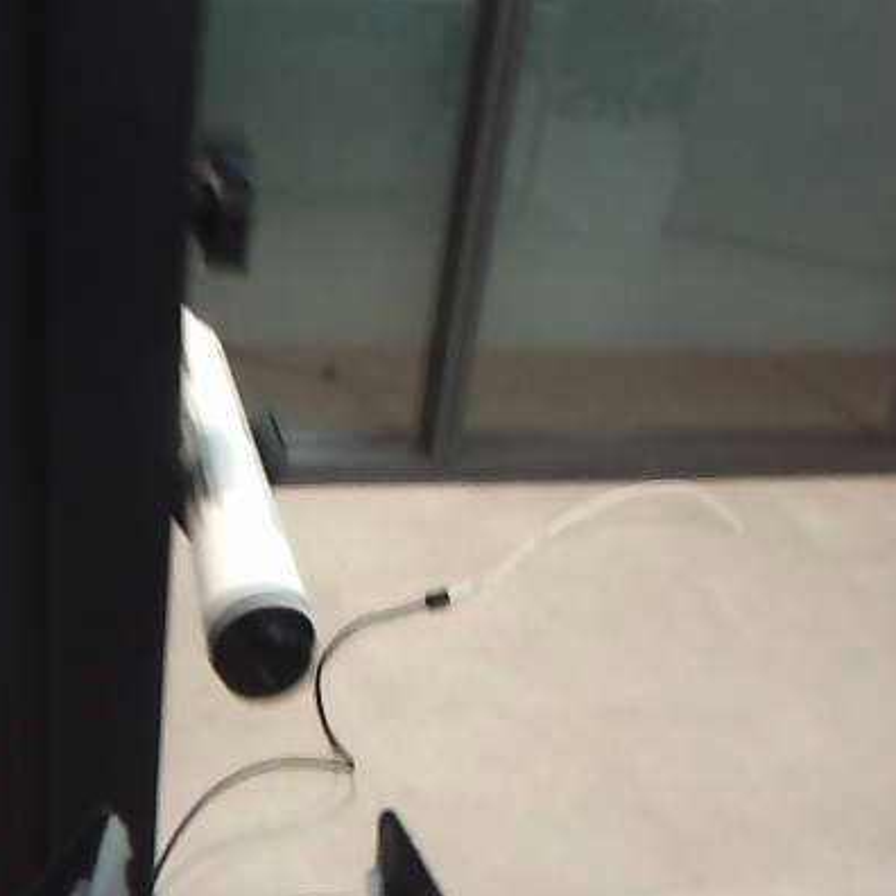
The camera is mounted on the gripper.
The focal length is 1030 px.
Question: Give the depth of the marker pen near [238, 532] relative to the camera. A rough figure will do.
Answer: 160 mm.

Question: sideways offset the marker pen near [238, 532] vs gripper
A rough figure will do.
Answer: Left 9 mm.

